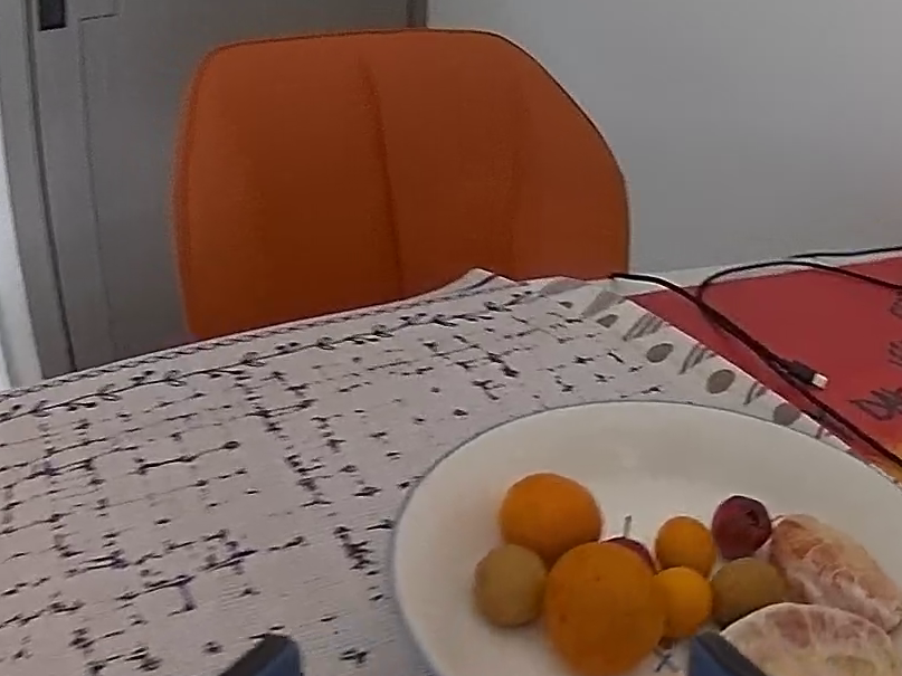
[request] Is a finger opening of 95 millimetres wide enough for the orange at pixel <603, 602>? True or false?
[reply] True.
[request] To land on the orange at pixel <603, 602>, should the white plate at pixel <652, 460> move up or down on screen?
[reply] down
